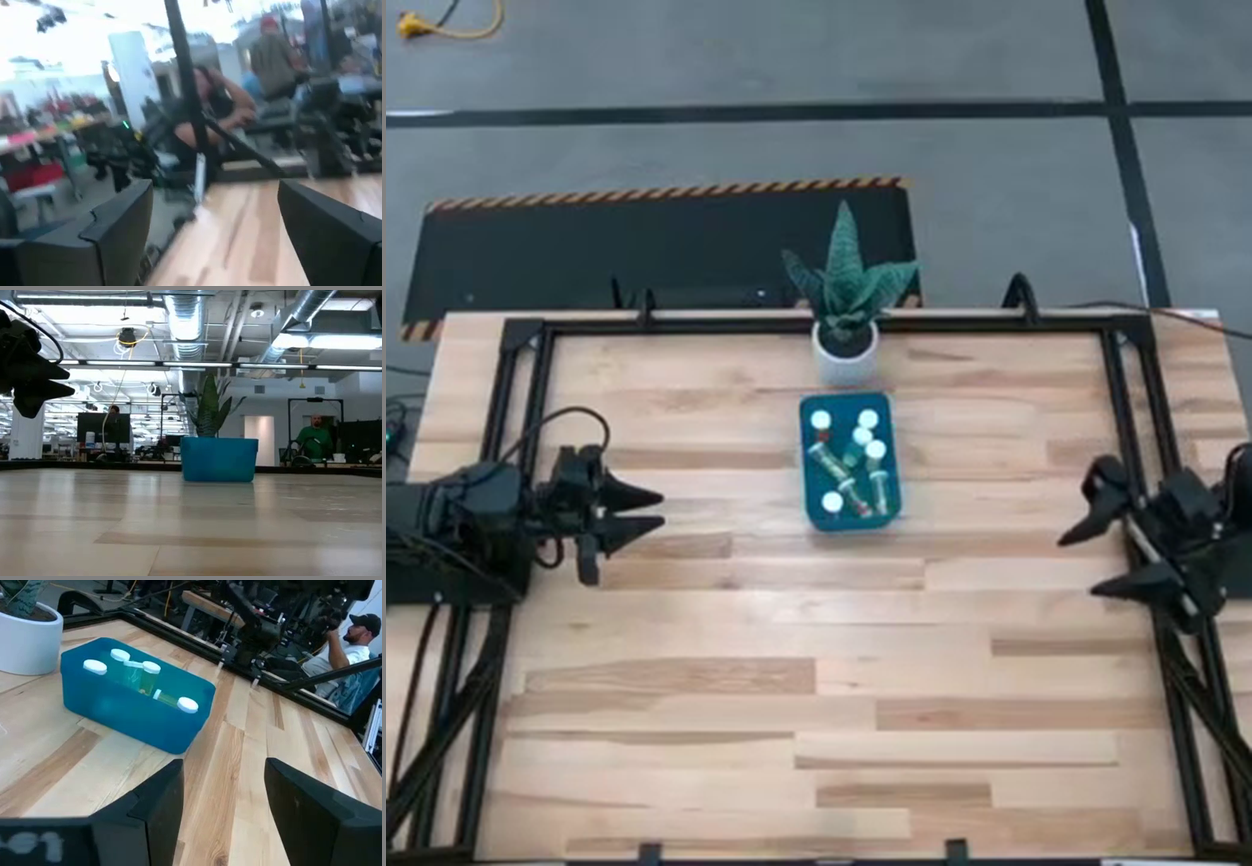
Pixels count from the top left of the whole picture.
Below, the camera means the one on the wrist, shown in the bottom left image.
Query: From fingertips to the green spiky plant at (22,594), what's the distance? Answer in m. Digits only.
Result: 0.354
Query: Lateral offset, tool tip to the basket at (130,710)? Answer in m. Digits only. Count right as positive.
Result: -0.100
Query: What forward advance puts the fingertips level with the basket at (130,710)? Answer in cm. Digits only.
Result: 20.2
